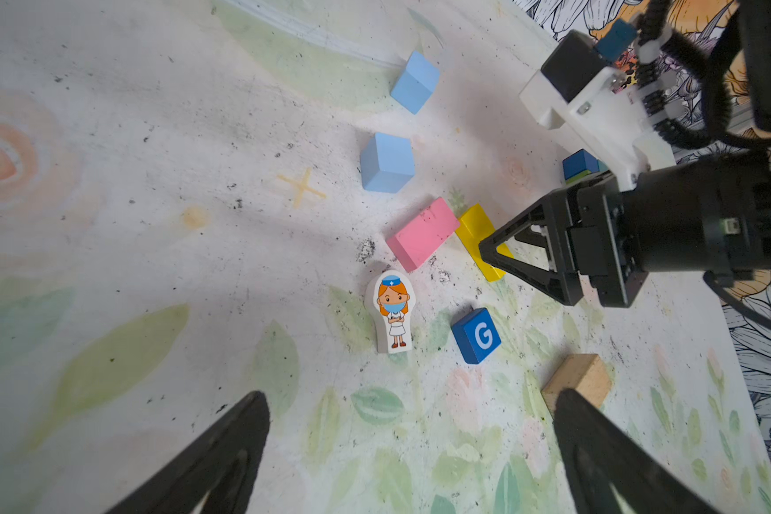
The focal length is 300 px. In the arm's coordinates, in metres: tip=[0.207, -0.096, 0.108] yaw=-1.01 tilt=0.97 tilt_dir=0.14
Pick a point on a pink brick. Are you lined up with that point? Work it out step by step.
Pink brick: at (425, 233)
Where the gripper would land if it went straight down: (323, 393)
Offset right in the picture ≈ 0.062 m
Offset up in the picture ≈ 0.103 m
Picture right, in the arm's axes = (cos(yaw), sin(yaw)) = (cos(-1.01), sin(-1.01)) = (0.532, -0.847)
Picture up, in the arm's axes = (-sin(yaw), cos(yaw)) = (0.847, 0.532)
Move = offset right × picture right + offset up × picture up = 0.062 × (0.532, -0.847) + 0.103 × (0.847, 0.532) = (0.120, 0.002) m
Goal = tip + move = (0.207, -0.096) + (0.120, 0.002) = (0.327, -0.094) m
Distance to move = √(0.120² + 0.002²) = 0.120 m
Lined up (within 0.02 m)? 0.120 ≥ 0.02, so no
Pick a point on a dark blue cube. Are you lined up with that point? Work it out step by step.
Dark blue cube: at (475, 334)
Where the gripper would land if it went straight down: (323, 393)
Offset right in the picture ≈ 0.107 m
Offset up in the picture ≈ 0.035 m
Picture right, in the arm's axes = (cos(yaw), sin(yaw)) = (cos(-1.01), sin(-1.01)) = (0.532, -0.847)
Picture up, in the arm's axes = (-sin(yaw), cos(yaw)) = (0.847, 0.532)
Move = offset right × picture right + offset up × picture up = 0.107 × (0.532, -0.847) + 0.035 × (0.847, 0.532) = (0.087, -0.072) m
Goal = tip + move = (0.207, -0.096) + (0.087, -0.072) = (0.294, -0.168) m
Distance to move = √(0.087² + (-0.072)²) = 0.113 m
Lined up (within 0.02 m)? 0.113 ≥ 0.02, so no
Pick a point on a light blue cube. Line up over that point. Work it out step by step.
Light blue cube: at (414, 87)
Where the gripper would land if it went straight down: (323, 393)
Offset right in the picture ≈ 0.047 m
Offset up in the picture ≈ 0.225 m
Picture right, in the arm's axes = (cos(yaw), sin(yaw)) = (cos(-1.01), sin(-1.01)) = (0.532, -0.847)
Picture up, in the arm's axes = (-sin(yaw), cos(yaw)) = (0.847, 0.532)
Move = offset right × picture right + offset up × picture up = 0.047 × (0.532, -0.847) + 0.225 × (0.847, 0.532) = (0.216, 0.080) m
Goal = tip + move = (0.207, -0.096) + (0.216, 0.080) = (0.423, -0.016) m
Distance to move = √(0.216² + 0.080²) = 0.230 m
Already lined up (within 0.02 m)? 0.230 ≥ 0.02, so no
